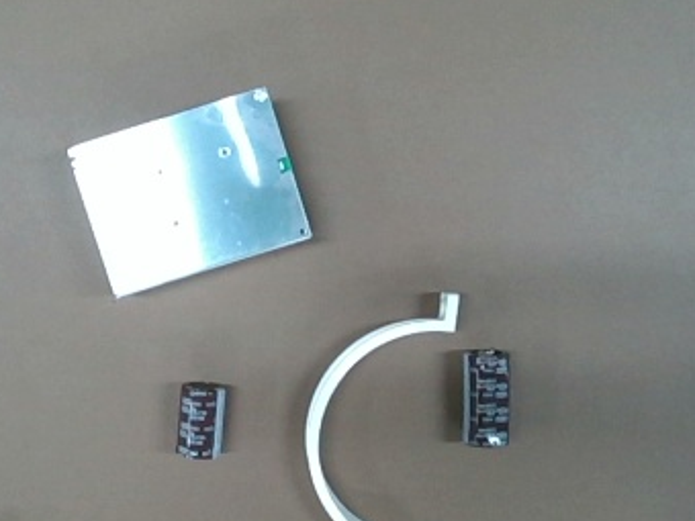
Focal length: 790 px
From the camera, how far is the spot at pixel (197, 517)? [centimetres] 53.7 cm
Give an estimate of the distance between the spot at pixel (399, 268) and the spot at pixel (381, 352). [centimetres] 5.9 cm
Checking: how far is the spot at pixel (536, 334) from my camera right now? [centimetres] 56.0 cm
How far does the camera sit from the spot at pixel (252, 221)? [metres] 0.494 m
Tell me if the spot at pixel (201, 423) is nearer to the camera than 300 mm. no
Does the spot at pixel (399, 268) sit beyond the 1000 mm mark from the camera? no
